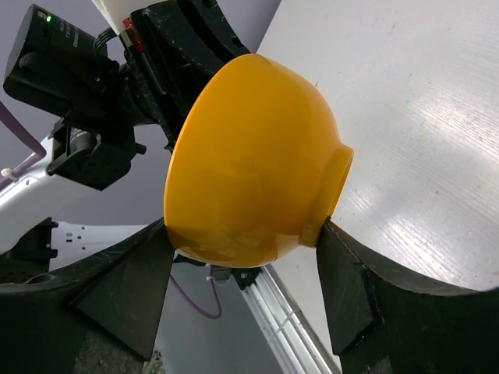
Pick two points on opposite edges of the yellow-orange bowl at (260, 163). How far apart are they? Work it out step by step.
Real size ≈ 9.1 cm
Opposite edges: (219, 265), (296, 74)
Apparent size = √((296 − 219)² + (265 − 74)²) = 206 px
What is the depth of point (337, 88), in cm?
50.6
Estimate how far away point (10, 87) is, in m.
0.219
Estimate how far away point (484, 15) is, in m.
0.355
